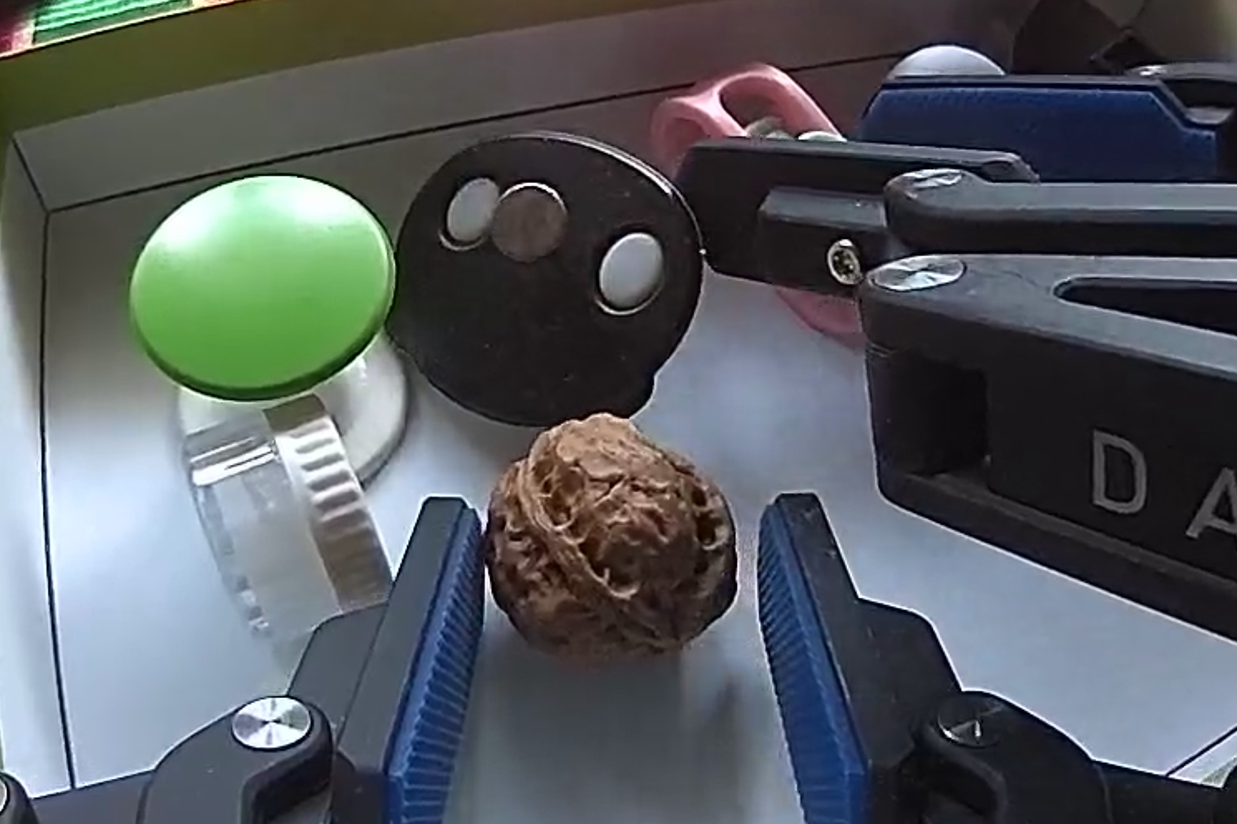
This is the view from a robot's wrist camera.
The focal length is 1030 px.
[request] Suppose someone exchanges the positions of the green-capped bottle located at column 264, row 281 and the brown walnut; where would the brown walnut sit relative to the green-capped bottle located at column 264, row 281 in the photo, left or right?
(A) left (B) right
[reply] A
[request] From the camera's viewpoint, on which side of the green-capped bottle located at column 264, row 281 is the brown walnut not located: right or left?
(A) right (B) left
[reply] B
